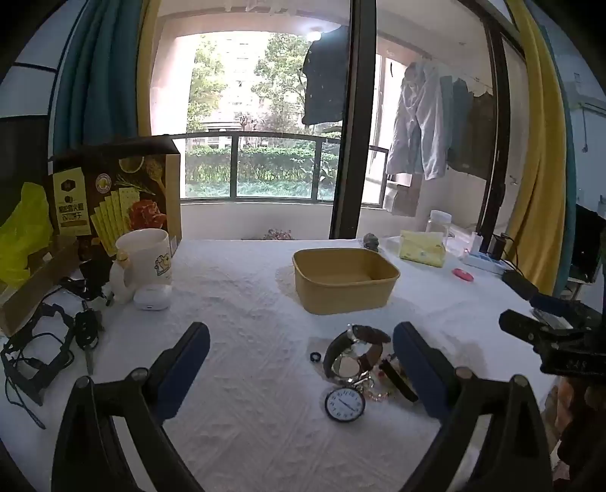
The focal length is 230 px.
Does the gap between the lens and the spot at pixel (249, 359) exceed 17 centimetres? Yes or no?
Yes

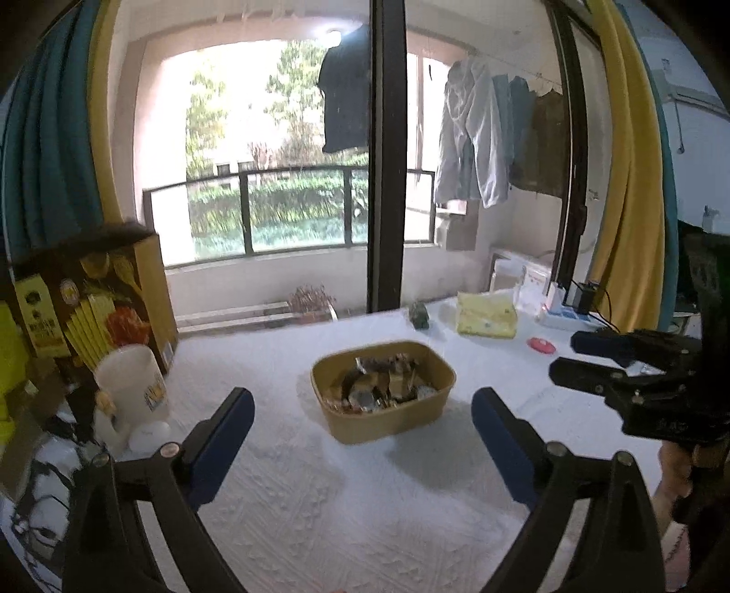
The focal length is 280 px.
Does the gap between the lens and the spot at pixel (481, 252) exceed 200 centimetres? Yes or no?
Yes

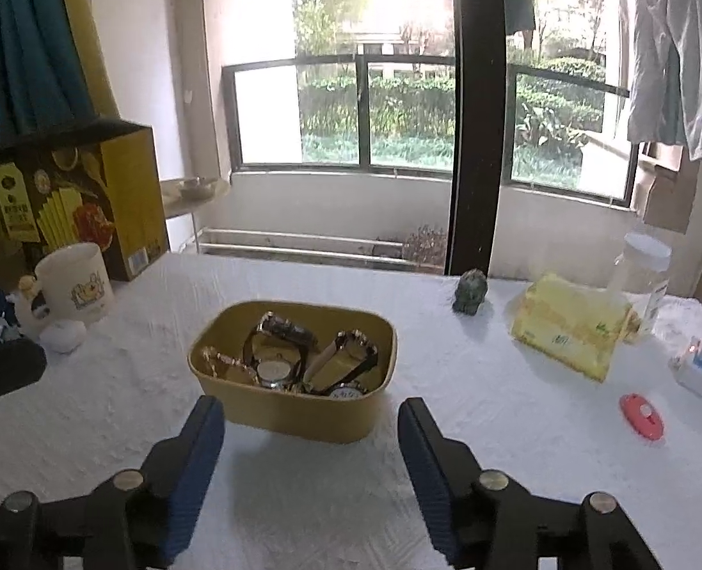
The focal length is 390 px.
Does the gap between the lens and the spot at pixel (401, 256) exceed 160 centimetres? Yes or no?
Yes

